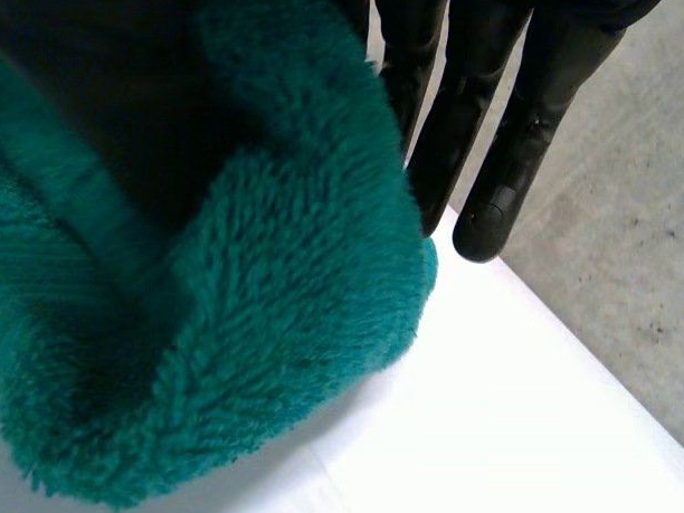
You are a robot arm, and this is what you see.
From the lens, the spot at (x=623, y=328) is about 0.551 m away.
The picture puts the spot at (x=599, y=215) at a depth of 0.571 m.
The spot at (x=675, y=203) sits 0.525 m from the camera.
Looking through the camera, the spot at (x=585, y=275) is about 0.578 m away.
A straight line from the spot at (x=599, y=215) to the spot at (x=592, y=347) would be 0.172 m long.
The real-world distance between the spot at (x=585, y=275) and the spot at (x=616, y=444) is approximately 0.289 m.
